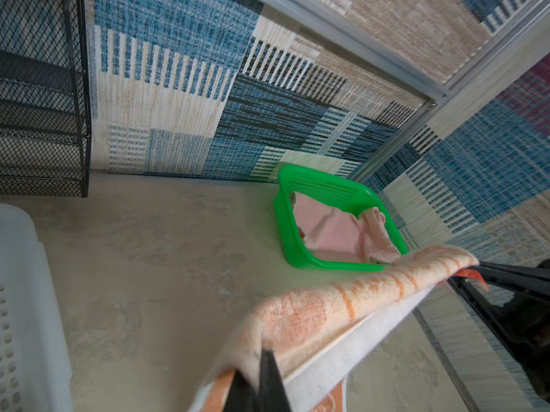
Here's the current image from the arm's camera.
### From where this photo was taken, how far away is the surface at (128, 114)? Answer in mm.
Roughly 390 mm

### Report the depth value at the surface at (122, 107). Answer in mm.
Roughly 377 mm

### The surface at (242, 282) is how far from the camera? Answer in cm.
Roughly 46.3 cm

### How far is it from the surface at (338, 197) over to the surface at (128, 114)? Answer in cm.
Roughly 58.3 cm

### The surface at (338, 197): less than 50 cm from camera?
No

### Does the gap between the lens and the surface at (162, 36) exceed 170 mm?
Yes

